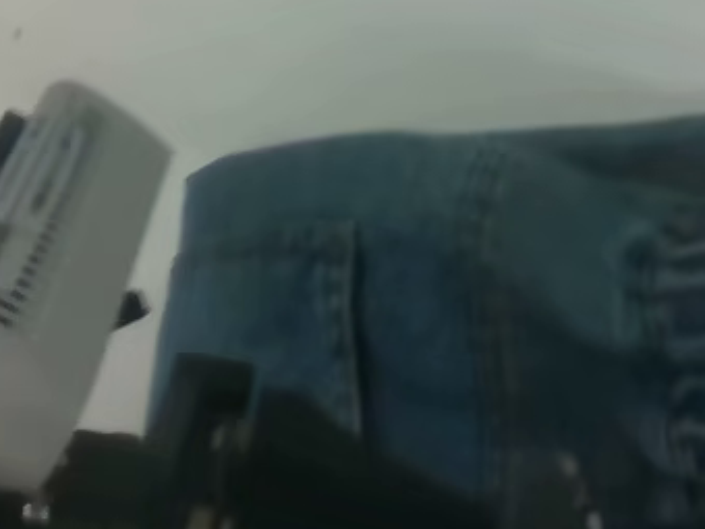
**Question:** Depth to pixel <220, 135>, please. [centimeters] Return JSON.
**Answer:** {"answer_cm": 49.8}

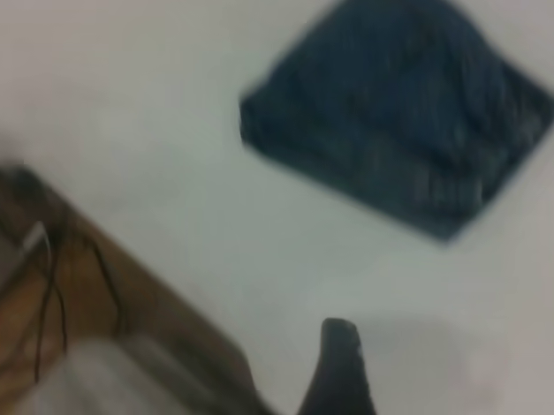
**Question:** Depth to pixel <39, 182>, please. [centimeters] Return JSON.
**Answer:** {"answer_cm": 58.4}

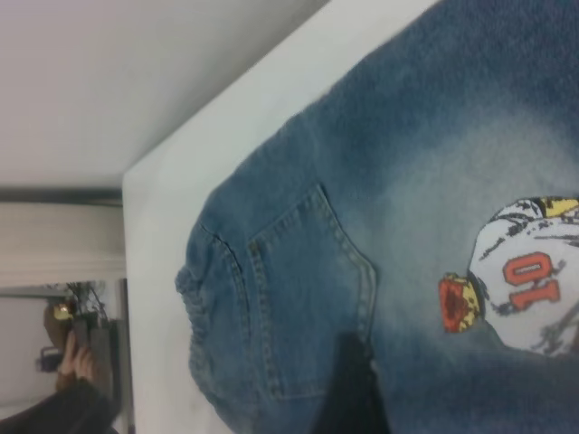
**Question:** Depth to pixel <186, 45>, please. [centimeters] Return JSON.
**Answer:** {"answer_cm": 45.9}

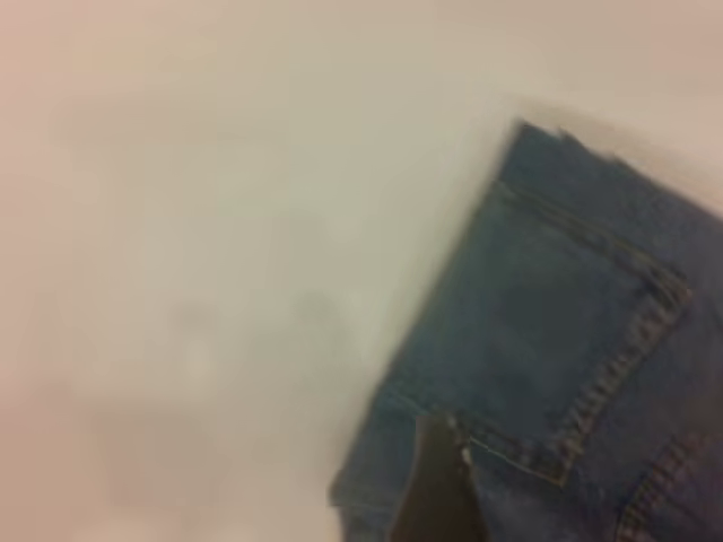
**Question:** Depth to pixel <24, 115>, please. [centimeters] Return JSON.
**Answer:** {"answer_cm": 43.9}

